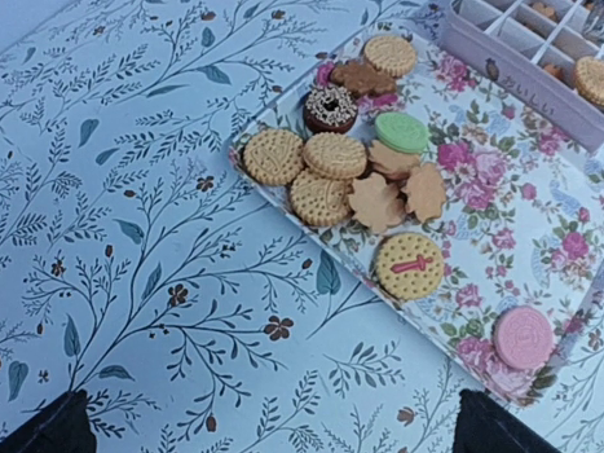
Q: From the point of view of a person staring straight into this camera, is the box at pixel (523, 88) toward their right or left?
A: Left
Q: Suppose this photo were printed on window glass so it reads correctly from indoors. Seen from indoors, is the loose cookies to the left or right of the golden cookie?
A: Left
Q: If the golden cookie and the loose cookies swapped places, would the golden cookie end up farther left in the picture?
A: Yes
